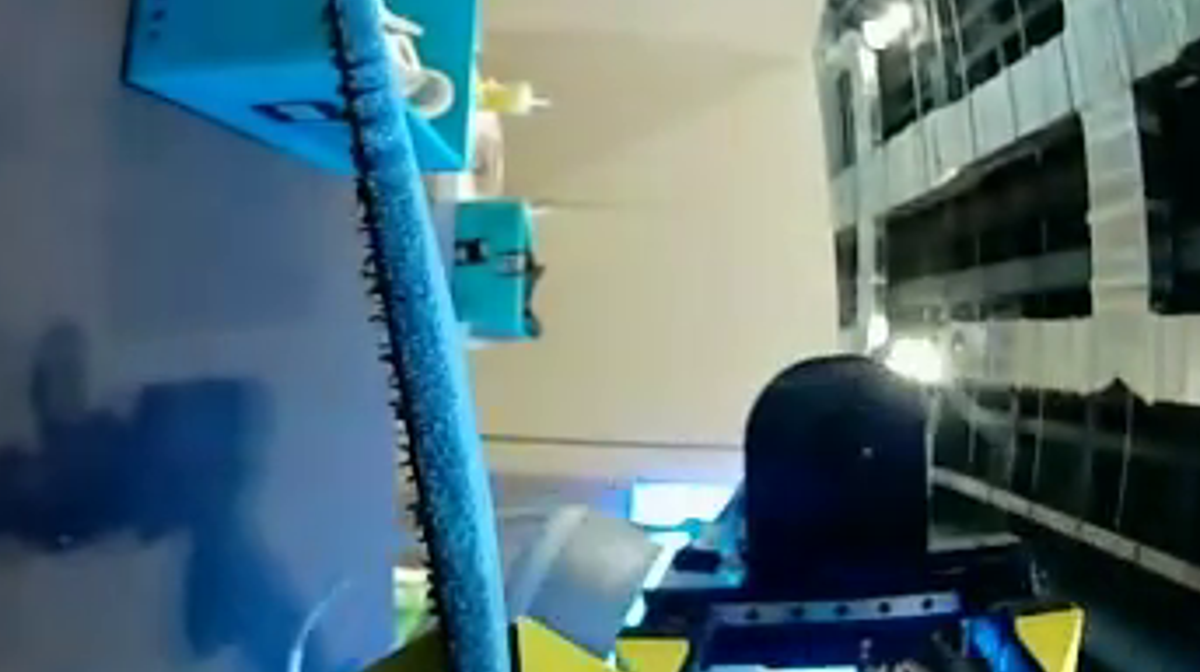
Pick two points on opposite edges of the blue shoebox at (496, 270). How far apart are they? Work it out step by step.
Actual size ≈ 32.9 cm
Edges: (496, 201), (496, 337)
Size in pixels = 337 − 201 = 136 px
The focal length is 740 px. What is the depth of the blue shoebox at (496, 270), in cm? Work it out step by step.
Distance = focal length × actual size ÷ size in pixels = 740 × 32.9 ÷ 136 = 179.0 cm
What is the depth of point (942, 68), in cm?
529.7
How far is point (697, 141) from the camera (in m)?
2.50
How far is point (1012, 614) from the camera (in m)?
0.16
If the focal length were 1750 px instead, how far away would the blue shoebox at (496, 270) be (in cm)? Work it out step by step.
Distance = focal length × actual size ÷ size in pixels = 1750 × 32.9 ÷ 136 = 423.3 cm
